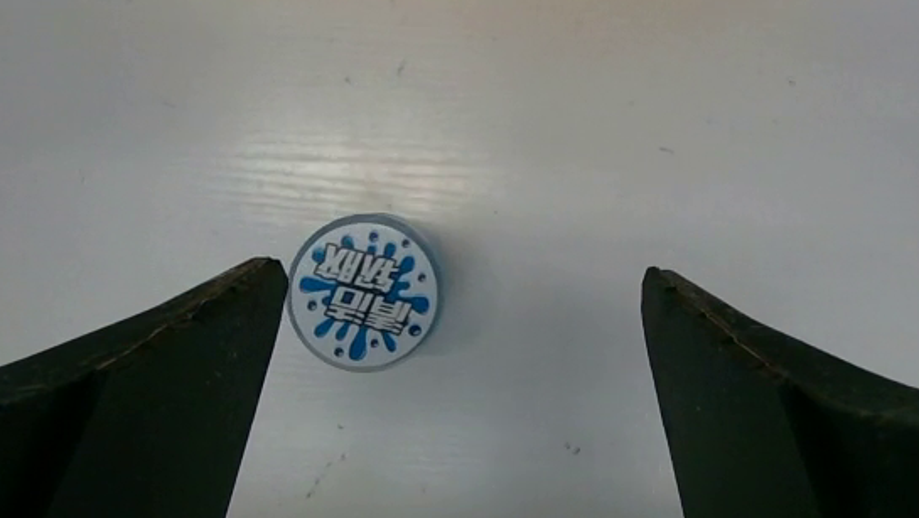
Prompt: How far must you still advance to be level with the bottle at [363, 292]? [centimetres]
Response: 5.8 cm.

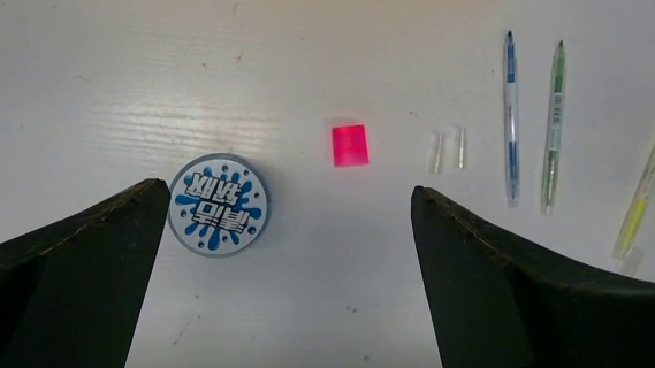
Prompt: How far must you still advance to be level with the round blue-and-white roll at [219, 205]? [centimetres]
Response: 6.2 cm.

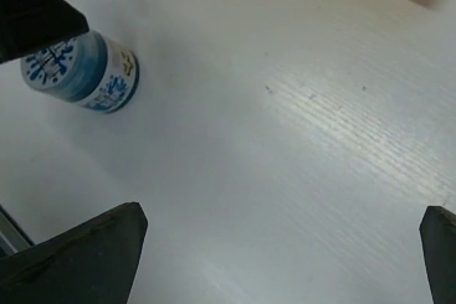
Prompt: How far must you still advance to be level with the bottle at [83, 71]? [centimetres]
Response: 21.2 cm.

